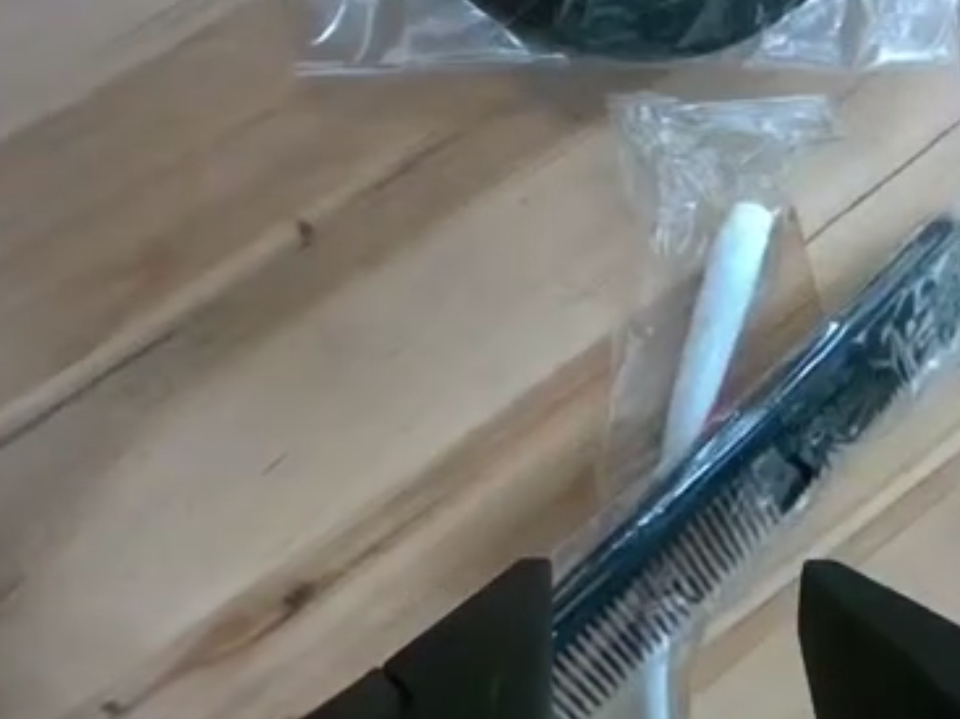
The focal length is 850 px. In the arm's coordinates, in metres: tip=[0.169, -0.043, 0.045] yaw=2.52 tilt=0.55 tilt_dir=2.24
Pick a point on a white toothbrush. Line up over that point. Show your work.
White toothbrush: pixel (707, 312)
Going straight down, the gripper lands at: (515, 458)
Gap right in the image ≈ 0.032 m
Gap up in the image ≈ 0.024 m
Image right, in the arm's axes = (cos(yaw), sin(yaw)) = (cos(2.52), sin(2.52)) = (-0.813, 0.582)
Image up, in the arm's axes = (-sin(yaw), cos(yaw)) = (-0.582, -0.813)
Move = gap right · image right + gap up · image up = 0.032 · (-0.813, 0.582) + 0.024 · (-0.582, -0.813) = (-0.040, -0.001) m
Goal = tip + move = (0.169, -0.043) + (-0.040, -0.001) = (0.129, -0.044) m
Distance to move = √((-0.040)² + (-0.001)²) = 0.040 m
Lined up before the move (within 0.02 m)? 0.040 ≥ 0.02, so no
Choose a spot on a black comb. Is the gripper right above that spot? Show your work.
Black comb: pixel (778, 443)
Going straight down, the gripper lands at: (515, 458)
Gap right in the image ≈ 0.046 m
Gap up in the image ≈ -0.002 m
Image right, in the arm's axes = (cos(yaw), sin(yaw)) = (cos(2.52), sin(2.52)) = (-0.813, 0.582)
Image up, in the arm's axes = (-sin(yaw), cos(yaw)) = (-0.582, -0.813)
Move = gap right · image right + gap up · image up = 0.046 · (-0.813, 0.582) + (-0.002) · (-0.582, -0.813) = (-0.036, 0.028) m
Goal = tip + move = (0.169, -0.043) + (-0.036, 0.028) = (0.133, -0.015) m
Distance to move = √((-0.036)² + 0.028²) = 0.046 m
Lined up (within 0.02 m)? 0.046 ≥ 0.02, so no
